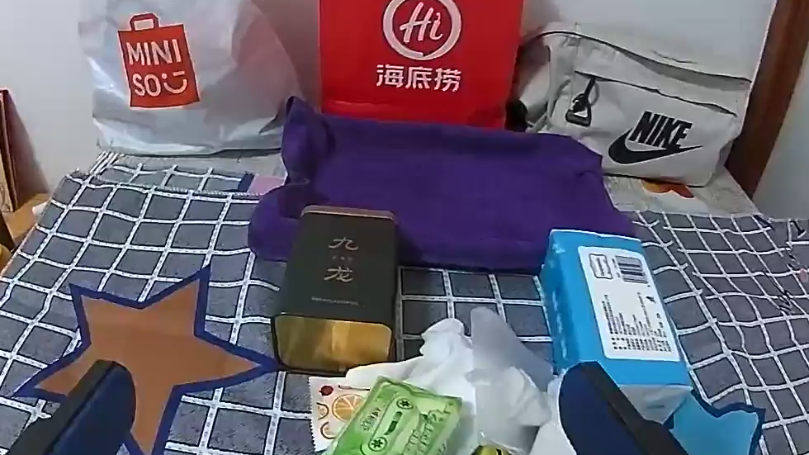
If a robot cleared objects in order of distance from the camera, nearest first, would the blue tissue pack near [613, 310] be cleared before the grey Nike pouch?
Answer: yes
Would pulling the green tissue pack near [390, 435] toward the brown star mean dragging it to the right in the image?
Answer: no
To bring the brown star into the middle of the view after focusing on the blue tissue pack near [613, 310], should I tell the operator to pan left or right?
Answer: left
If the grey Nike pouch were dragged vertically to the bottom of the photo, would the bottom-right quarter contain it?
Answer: yes
